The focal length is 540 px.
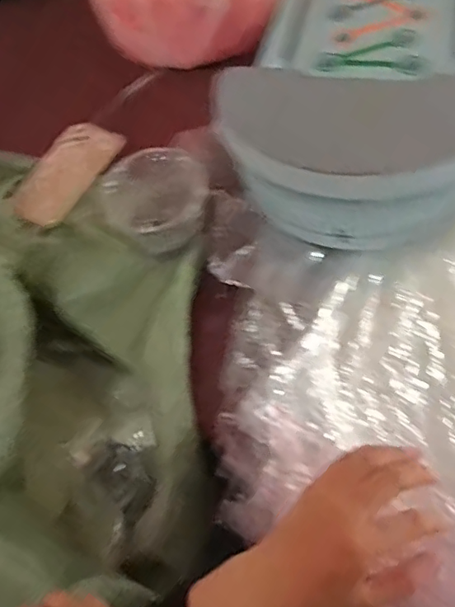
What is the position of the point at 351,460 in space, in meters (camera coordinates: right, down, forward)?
(0.094, 0.114, 0.414)

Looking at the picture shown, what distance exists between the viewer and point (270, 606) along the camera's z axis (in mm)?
379

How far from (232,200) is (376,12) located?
0.350 meters

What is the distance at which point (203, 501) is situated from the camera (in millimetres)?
554

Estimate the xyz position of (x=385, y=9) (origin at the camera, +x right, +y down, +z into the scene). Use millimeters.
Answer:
(217, -405, 673)

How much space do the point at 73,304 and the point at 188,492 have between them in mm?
237

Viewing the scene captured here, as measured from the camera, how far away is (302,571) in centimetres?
37.6

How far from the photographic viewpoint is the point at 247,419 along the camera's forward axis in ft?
1.591

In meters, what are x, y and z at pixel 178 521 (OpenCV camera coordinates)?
(-0.043, 0.202, 0.555)

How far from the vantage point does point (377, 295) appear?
1.740 ft

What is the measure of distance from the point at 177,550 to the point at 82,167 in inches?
18.56

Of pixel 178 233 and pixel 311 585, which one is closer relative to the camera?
pixel 311 585

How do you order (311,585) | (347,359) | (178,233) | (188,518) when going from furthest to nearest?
(178,233)
(188,518)
(347,359)
(311,585)

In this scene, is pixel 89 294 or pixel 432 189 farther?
pixel 89 294

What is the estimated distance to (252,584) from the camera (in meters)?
0.391

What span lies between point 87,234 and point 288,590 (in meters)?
0.443

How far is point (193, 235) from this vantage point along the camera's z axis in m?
0.613

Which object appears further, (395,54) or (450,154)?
(395,54)

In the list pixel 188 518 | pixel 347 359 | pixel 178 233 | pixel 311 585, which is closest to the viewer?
pixel 311 585

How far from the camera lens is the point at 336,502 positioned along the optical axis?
389 mm

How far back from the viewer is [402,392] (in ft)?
1.535

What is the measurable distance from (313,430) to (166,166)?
1.079ft

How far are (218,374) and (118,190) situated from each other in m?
0.233
